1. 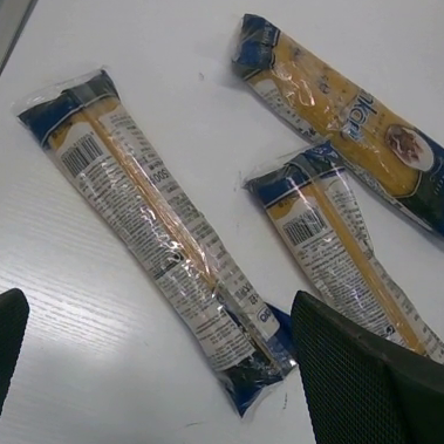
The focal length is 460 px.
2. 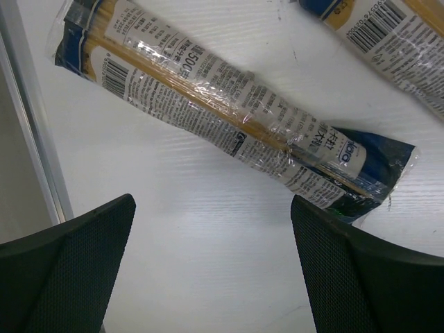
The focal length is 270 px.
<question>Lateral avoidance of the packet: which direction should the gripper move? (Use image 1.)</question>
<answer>left</answer>
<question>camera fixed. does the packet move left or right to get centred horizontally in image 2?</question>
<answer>right</answer>
